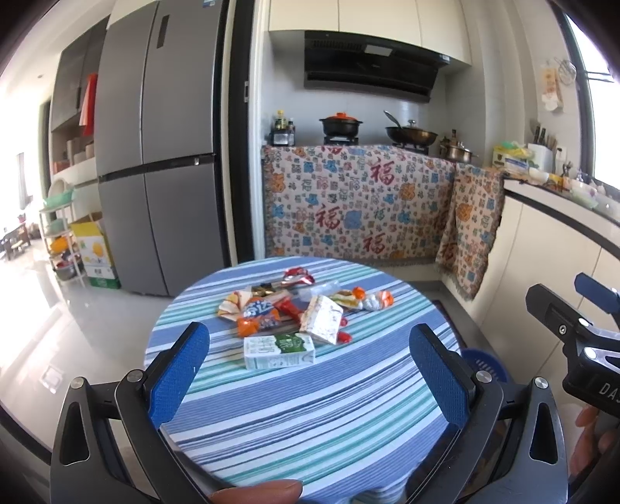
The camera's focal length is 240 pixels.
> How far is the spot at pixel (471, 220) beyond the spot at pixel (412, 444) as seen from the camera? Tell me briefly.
Roughly 704 mm farther from the camera.
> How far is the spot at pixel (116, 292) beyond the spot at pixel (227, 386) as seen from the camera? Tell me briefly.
Roughly 987 mm farther from the camera.
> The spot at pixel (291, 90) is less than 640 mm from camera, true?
no
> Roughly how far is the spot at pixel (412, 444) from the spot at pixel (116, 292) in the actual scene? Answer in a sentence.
I'd say 1906 mm.
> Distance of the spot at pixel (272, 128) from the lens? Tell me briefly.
Estimated at 1279 mm.
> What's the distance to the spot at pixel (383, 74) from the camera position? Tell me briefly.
Approximately 1170 mm.
